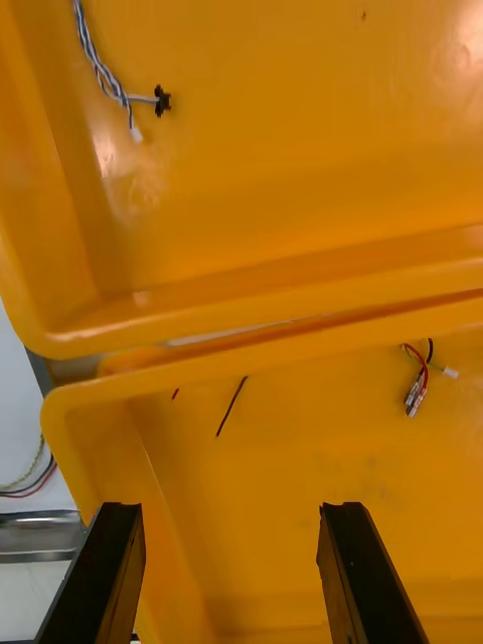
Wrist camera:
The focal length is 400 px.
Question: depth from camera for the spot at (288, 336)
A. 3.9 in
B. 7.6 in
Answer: B

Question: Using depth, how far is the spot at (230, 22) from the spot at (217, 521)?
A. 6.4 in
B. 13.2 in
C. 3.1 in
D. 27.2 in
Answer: B

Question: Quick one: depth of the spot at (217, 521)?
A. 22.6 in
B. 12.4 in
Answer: B

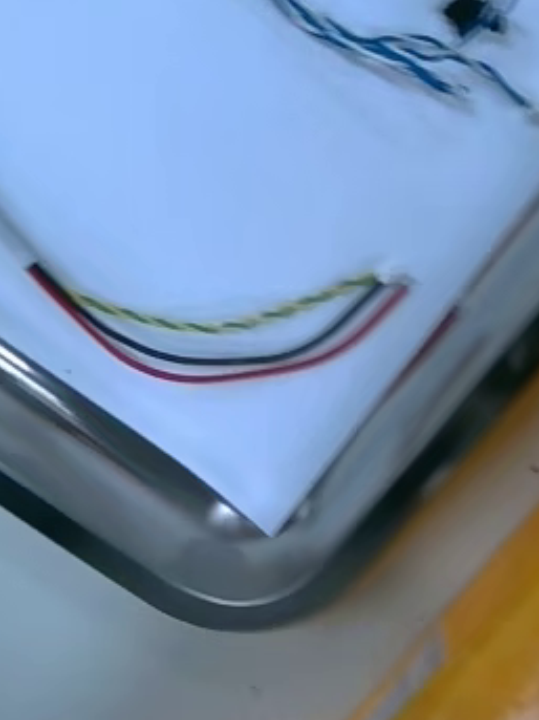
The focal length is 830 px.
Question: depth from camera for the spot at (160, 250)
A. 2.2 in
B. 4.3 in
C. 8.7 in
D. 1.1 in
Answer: C

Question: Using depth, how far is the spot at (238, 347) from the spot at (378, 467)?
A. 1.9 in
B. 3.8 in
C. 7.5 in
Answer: A

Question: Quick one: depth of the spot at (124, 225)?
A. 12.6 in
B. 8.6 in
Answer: B

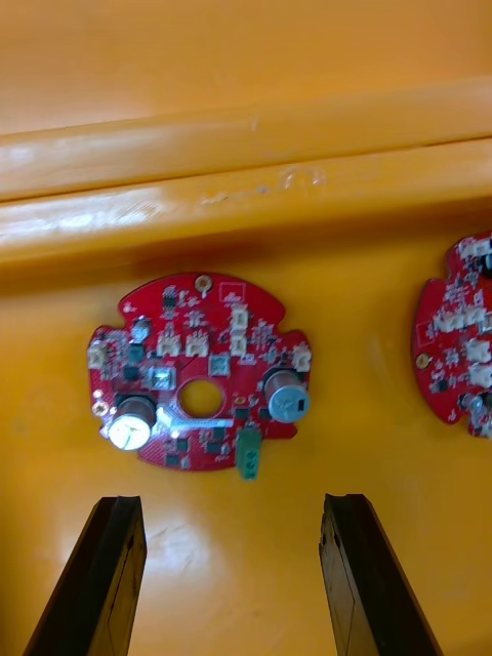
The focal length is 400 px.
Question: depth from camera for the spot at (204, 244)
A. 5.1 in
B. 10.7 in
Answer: A

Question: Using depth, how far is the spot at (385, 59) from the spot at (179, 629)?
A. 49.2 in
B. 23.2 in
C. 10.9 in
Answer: C

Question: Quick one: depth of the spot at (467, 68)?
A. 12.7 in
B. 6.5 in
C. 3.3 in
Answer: B

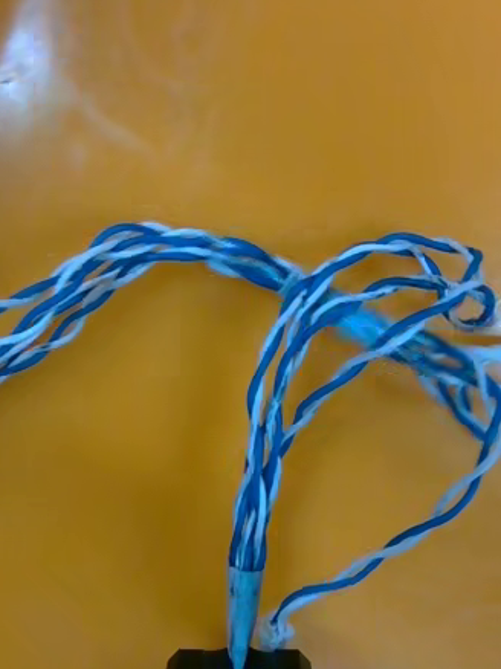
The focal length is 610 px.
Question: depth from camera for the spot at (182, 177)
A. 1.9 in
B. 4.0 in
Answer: B

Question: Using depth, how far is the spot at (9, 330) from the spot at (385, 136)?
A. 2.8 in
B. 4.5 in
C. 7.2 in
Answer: A

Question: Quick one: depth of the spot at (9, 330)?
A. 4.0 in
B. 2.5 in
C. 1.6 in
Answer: A

